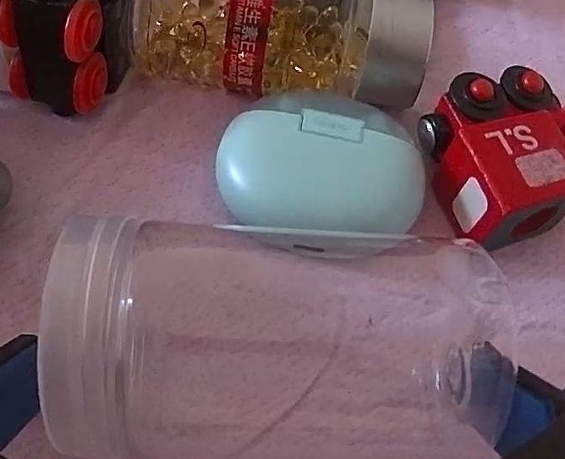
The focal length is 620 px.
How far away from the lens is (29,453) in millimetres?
136

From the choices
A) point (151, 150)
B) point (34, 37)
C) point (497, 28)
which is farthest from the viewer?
point (497, 28)

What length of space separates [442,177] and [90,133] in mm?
110

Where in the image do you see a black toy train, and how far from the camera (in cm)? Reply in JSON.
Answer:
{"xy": [64, 34], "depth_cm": 15.8}

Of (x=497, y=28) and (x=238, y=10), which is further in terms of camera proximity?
(x=497, y=28)

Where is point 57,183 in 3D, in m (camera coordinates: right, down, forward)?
(-0.067, -0.013, 0.180)

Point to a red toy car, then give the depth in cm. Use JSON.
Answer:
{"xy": [512, 169], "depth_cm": 16.6}

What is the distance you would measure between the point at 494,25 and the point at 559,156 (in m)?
0.096

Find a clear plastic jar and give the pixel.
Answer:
(267, 338)

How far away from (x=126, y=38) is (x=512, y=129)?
11.9 cm

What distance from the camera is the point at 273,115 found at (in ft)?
0.573

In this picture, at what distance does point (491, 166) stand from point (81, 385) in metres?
0.120

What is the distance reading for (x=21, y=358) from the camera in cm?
11.3

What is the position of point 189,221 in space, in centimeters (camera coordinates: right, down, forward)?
(-2.6, -0.2, 17.8)

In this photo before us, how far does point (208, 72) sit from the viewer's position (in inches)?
7.38

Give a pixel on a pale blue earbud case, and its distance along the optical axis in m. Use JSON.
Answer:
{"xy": [318, 169], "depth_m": 0.167}

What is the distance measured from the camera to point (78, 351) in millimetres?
103

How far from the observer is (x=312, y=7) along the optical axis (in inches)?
6.95

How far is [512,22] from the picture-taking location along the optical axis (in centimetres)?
24.5

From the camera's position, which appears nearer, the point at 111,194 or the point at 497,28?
the point at 111,194

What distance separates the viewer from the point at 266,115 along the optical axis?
0.175 m
